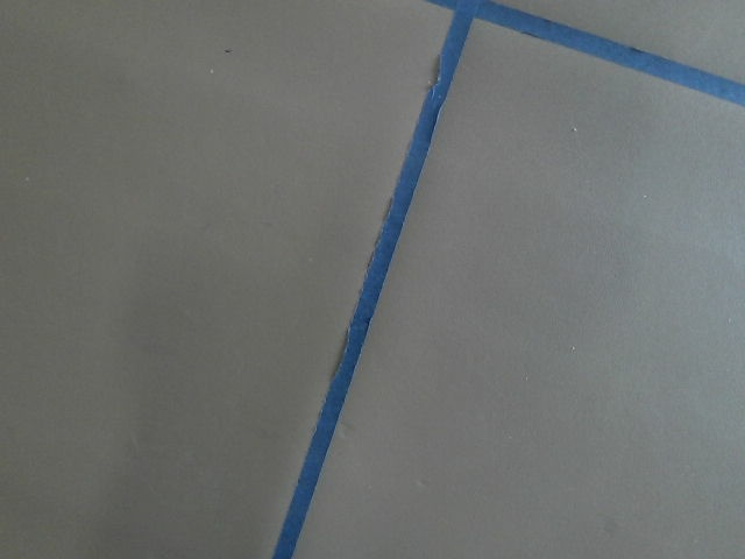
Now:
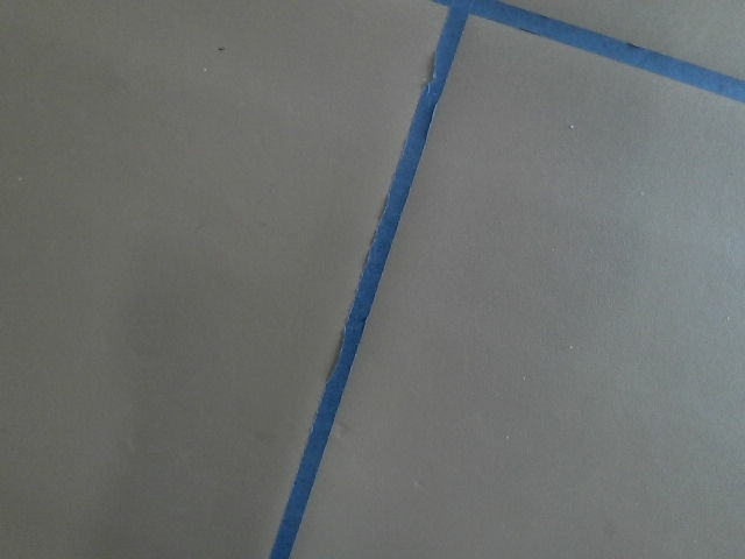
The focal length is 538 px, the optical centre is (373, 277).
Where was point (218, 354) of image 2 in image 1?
[223, 354]
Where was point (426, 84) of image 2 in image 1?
[431, 87]
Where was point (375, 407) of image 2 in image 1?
[379, 406]
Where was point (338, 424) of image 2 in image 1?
[342, 424]
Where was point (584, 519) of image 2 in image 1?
[586, 519]
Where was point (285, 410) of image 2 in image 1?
[290, 409]
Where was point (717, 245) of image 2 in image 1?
[718, 247]
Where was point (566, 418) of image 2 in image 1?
[568, 419]
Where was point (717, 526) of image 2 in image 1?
[718, 527]
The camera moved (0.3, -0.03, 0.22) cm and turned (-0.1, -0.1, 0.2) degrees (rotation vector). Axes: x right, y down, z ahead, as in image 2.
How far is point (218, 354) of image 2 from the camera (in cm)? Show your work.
In image 1: (223, 354)
Lens distortion: small
Without the rotation = (223, 354) rotated by (0.1, 0.1, -0.2) degrees = (224, 354)
Shift in x = 224 − 218 = 6 px, too small to triangulate
Estimated depth ≈ 28.4 cm
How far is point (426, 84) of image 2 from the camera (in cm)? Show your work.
In image 1: (431, 87)
Lens distortion: small
Without the rotation = (431, 87) rotated by (0.1, 0.1, -0.2) degrees = (431, 86)
Shift in x = 431 − 426 = 5 px, too small to triangulate
Estimated depth ≈ 27.5 cm
